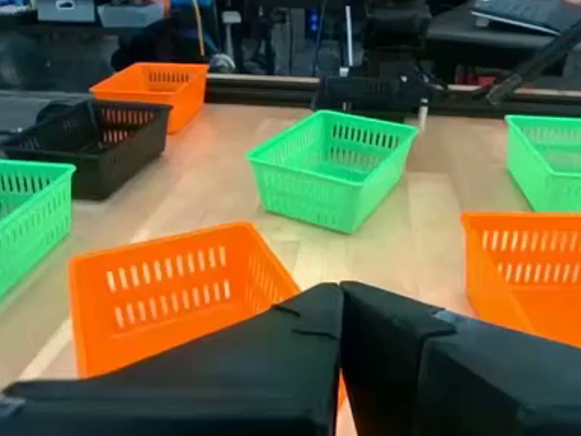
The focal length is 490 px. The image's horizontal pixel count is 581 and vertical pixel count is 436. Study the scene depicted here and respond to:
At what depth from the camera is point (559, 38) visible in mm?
657

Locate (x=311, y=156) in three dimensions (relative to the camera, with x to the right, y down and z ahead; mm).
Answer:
(23, -66, 524)

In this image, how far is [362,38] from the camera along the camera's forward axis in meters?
0.677

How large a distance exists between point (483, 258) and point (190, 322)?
0.192m

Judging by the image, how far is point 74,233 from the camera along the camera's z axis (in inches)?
16.49

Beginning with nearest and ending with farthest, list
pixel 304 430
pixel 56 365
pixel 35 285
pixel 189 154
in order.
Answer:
pixel 304 430 < pixel 56 365 < pixel 35 285 < pixel 189 154

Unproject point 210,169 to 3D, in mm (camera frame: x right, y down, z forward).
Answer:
(-87, -53, 535)

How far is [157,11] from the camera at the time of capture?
1888mm

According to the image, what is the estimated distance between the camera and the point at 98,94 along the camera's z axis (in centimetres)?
62.6

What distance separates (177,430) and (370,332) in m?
0.044

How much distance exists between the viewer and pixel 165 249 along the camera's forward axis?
0.994 feet

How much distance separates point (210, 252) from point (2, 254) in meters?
0.148

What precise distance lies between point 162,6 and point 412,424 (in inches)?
82.84

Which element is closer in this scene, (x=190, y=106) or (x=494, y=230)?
(x=494, y=230)

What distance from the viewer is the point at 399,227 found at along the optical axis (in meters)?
0.438

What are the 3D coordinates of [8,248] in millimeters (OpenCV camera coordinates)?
(-198, 21, 342)

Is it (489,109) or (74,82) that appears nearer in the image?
(489,109)

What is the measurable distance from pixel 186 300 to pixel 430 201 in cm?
27.3

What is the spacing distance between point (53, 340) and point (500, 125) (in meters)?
0.606

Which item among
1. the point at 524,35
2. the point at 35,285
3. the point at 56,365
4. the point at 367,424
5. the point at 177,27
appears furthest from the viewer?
the point at 177,27

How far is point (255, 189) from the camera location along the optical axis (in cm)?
49.7

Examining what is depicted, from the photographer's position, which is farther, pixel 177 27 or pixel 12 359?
pixel 177 27

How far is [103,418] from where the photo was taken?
0.116 ft
